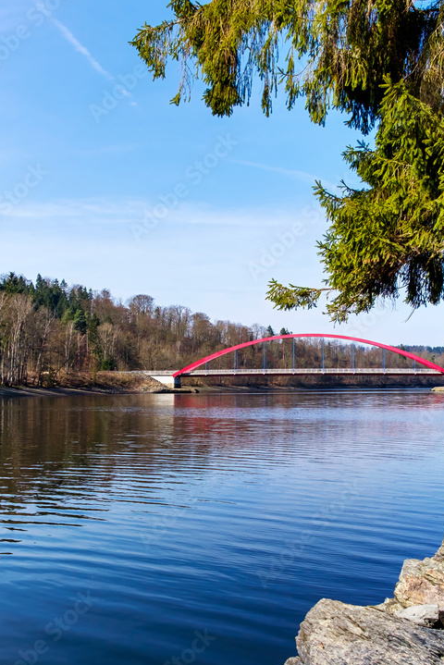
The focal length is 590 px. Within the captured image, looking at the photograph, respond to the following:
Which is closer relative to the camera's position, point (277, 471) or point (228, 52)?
point (228, 52)

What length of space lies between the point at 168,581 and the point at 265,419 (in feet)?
98.2

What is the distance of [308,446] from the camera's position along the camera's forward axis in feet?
72.3

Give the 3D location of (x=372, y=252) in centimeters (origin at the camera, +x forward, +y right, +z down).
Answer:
(584, 149, -78)

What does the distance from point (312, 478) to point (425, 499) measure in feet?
11.2

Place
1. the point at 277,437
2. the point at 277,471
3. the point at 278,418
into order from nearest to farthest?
1. the point at 277,471
2. the point at 277,437
3. the point at 278,418

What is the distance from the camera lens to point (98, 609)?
602cm

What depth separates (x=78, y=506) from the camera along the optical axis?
36.8 ft

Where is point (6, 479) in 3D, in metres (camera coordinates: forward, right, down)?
(13.92, -5.17, 3.55)

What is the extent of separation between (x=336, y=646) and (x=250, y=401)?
61.5m

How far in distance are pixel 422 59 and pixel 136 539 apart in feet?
24.1

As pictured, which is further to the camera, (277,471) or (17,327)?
(17,327)

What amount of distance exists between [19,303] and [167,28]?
206 ft

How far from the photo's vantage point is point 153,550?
326 inches

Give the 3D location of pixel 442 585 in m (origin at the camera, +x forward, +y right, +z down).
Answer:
(4.42, 1.73, 1.99)

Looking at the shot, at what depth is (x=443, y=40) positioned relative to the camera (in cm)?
559

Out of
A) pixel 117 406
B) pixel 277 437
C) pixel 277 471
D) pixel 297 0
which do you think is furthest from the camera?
pixel 117 406

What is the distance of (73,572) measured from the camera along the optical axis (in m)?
7.25

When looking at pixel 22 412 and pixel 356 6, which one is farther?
pixel 22 412

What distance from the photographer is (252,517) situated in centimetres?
1052

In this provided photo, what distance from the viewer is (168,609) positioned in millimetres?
6033

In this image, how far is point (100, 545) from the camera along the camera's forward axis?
337 inches

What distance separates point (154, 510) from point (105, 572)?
3.81 metres
